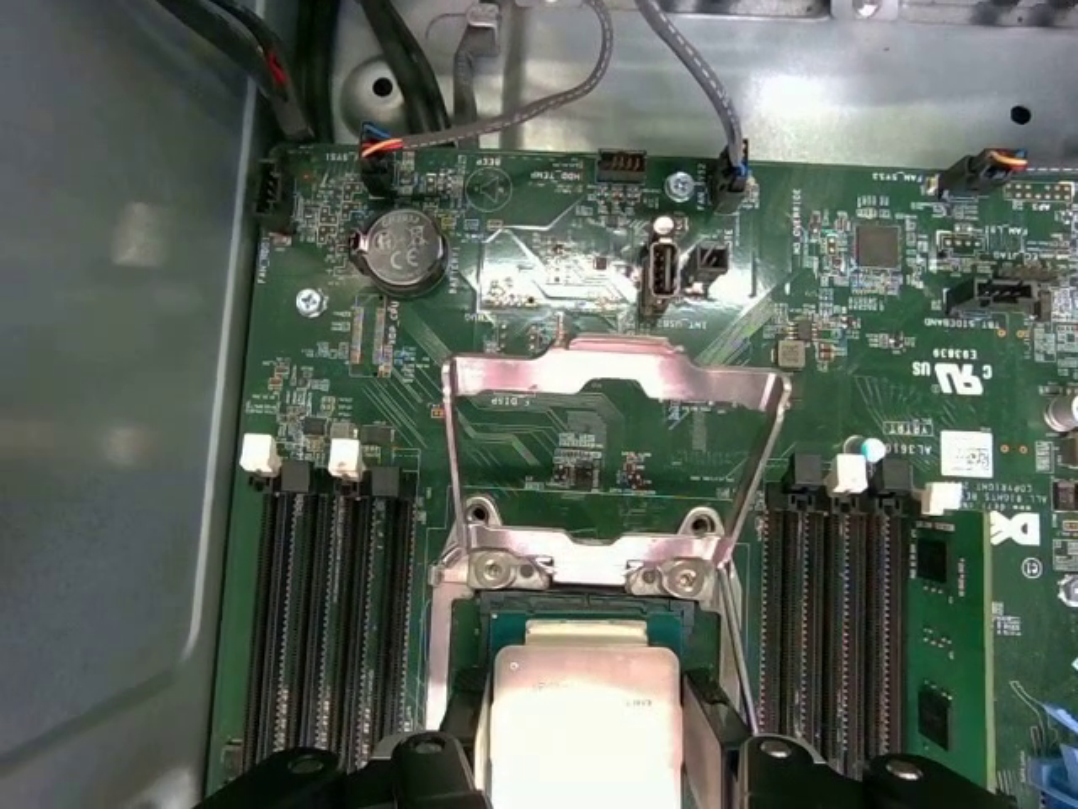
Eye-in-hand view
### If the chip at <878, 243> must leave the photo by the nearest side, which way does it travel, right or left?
right

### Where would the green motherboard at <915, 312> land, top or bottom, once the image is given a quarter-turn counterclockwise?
top

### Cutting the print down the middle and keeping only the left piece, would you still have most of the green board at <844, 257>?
no

